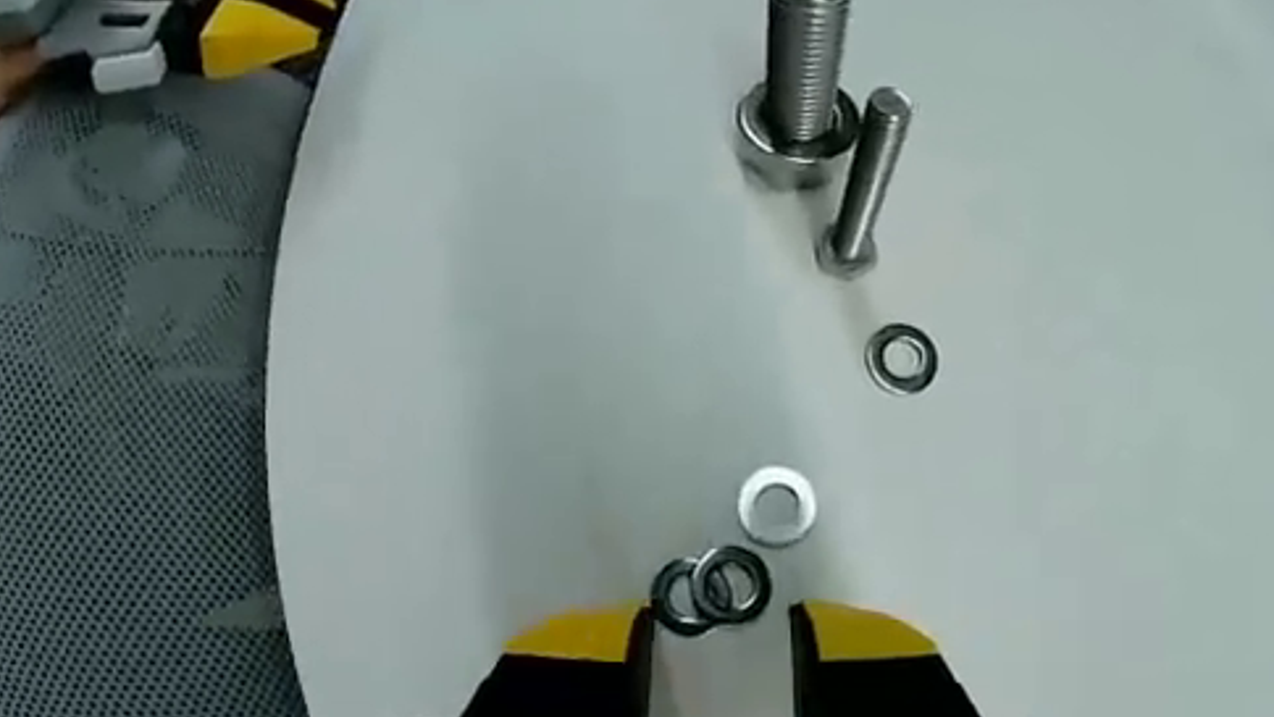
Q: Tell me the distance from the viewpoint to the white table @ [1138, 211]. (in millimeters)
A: 151 millimeters
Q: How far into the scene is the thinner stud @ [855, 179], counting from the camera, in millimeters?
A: 117 millimeters
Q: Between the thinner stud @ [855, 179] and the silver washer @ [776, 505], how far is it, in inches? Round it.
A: 3 inches
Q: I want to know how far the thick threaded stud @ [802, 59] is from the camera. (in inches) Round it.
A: 5 inches
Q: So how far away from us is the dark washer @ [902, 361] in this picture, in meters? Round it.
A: 0.14 meters
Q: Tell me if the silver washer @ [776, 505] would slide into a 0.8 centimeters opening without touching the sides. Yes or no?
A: no
